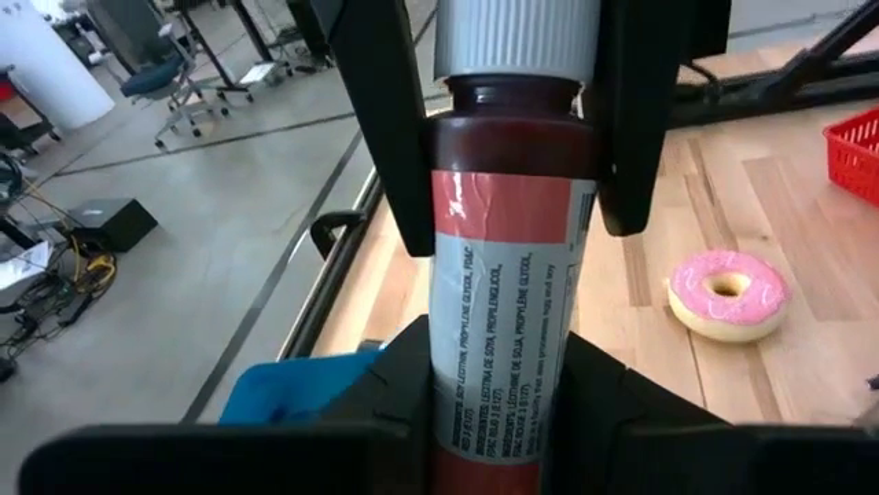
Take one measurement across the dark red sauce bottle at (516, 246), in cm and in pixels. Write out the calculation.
True size ≈ 2.3 cm
Endpoints: (436, 244), (583, 249)
Size in the image = √((583 - 436)² + (249 - 244)²) = 147 px
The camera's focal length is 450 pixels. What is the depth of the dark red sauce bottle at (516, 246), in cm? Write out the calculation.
Distance = focal length · true size / size in the image = 450 · 2.3 / 147 = 7.0 cm
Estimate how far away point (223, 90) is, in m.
3.950
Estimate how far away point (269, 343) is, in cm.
176.0
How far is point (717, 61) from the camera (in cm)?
63.0
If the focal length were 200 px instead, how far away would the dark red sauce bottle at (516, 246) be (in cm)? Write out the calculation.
Distance = focal length · true size / size in the image = 200 · 2.3 / 147 = 3.1 cm
